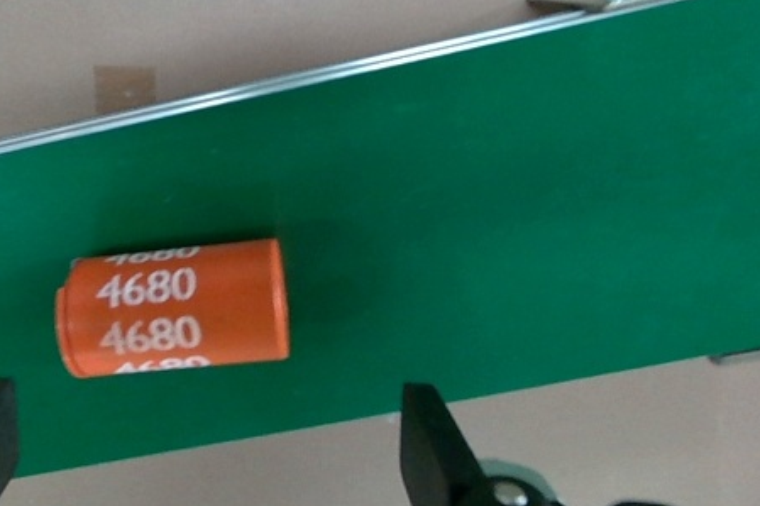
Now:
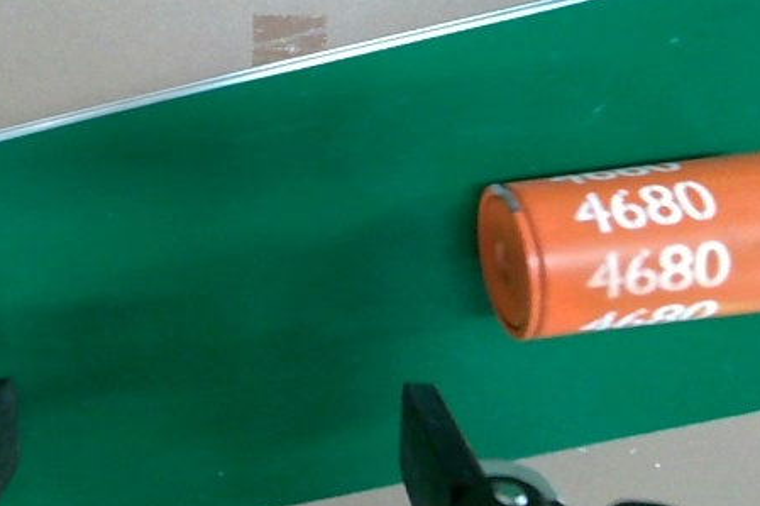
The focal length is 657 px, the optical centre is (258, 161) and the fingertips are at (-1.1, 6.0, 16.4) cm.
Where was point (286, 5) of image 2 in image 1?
[120, 58]
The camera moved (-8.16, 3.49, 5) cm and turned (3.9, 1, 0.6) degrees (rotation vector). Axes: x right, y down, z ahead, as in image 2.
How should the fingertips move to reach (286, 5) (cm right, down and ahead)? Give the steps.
In image 1: (120, 58)
Lens distortion: small
With the camera's turn undone = (120, 58) rotated by (-3.9, -1, -0.6) degrees = (108, 105)
Disparity in x = 108 − 286 = -178 px
Pixels from centre = 108 − 258 = -150 px
Depth = (focal length × move right − pixels from centre × move ahead) ÷ disparity = (657 × (-8.16) − (-150) × 5) ÷ (-178) = (-5361.12 − (-750)) ÷ (-178) = -4611.12 ÷ (-178) = 25.9 cm
Right of the camera = (x − centre x) × depth ÷ focal length = (286 − 258) × 25.9 ÷ 657 = 1.1 cm
Down from the camera = (y − centre y) × depth ÷ focal length = (5 − 161) × 25.9 ÷ 657 = -6.1 cm
Offset = (right, down, depth) − fingertips = (1.1, -6.1, 25.9) − (-1.1, 6.0, 16.4) = (2.2, -12.1, 9.5) cm
Between the fingers? no
